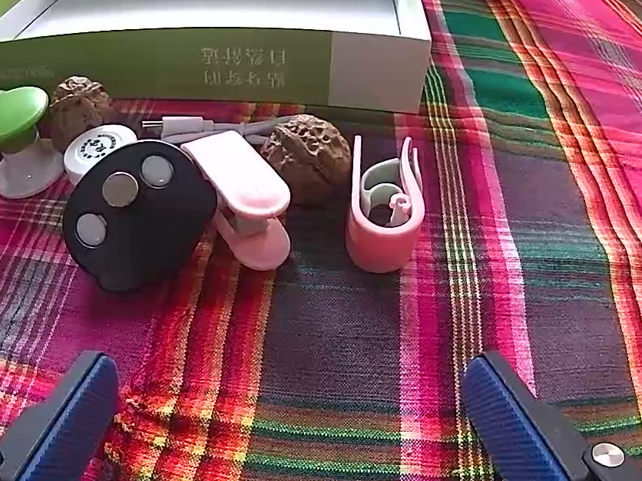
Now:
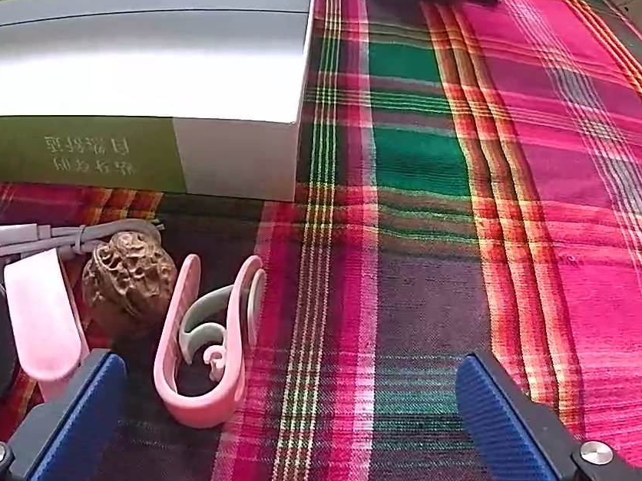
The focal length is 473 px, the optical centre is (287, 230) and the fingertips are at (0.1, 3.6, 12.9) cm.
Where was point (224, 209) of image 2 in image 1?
[362, 118]
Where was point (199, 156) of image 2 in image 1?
[347, 69]
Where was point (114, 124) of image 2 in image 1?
[274, 36]
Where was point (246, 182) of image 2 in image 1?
[389, 91]
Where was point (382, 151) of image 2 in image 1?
[476, 84]
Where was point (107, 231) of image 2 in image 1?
[269, 124]
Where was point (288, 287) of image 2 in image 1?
[430, 170]
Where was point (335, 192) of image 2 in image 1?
[448, 109]
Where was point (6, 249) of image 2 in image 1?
[171, 137]
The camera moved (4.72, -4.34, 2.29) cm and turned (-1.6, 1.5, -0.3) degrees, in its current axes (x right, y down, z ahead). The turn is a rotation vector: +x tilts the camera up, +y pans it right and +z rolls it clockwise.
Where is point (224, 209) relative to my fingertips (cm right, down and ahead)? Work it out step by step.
In image 1: (362, 118)
Lens distortion: small
Corrected for the turn = (362, 118) rotated by (1.6, -1.5, 0.3) degrees = (350, 105)
Parallax in x = 350 − 224 = 126 px
Pixels from centre = 350 − 287 = 63 px
Depth = (focal length × move right − pixels from centre × move ahead) ÷ parallax = (473 × 4.72 − 63 × 2.29) ÷ 126 = (2232.56 − 144.27) ÷ 126 = 2088.29 ÷ 126 = 16.6 cm
Right of the camera = (x − centre x) × depth ÷ focal length = (224 − 287) × 16.6 ÷ 473 = -2.2 cm
Down from the camera = (y − centre y) × depth ÷ focal length = (209 − 230) × 16.6 ÷ 473 = -0.7 cm
Offset = (right, down, depth) − fingertips = (-2.2, -0.7, 16.6) − (0.1, 3.6, 12.9) = (-2.3, -4.3, 3.7) cm
Between the fingers? no
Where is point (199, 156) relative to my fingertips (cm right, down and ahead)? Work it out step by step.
In image 1: (347, 69)
Lens distortion: small
Corrected for the turn = (347, 69) rotated by (1.6, -1.5, 0.3) degrees = (336, 55)
Parallax in x = 336 − 199 = 137 px
Pixels from centre = 336 − 287 = 49 px
Depth = (focal length × move right − pixels from centre × move ahead) ÷ parallax = (473 × 4.72 − 49 × 2.29) ÷ 137 = (2232.56 − 112.21) ÷ 137 = 2120.35 ÷ 137 = 15.5 cm
Right of the camera = (x − centre x) × depth ÷ focal length = (199 − 287) × 15.5 ÷ 473 = -2.9 cm
Down from the camera = (y − centre y) × depth ÷ focal length = (156 − 230) × 15.5 ÷ 473 = -2.4 cm
Offset = (right, down, depth) − fingertips = (-2.9, -2.4, 15.5) − (0.1, 3.6, 12.9) = (-3.0, -6.0, 2.6) cm
Between the fingers? no
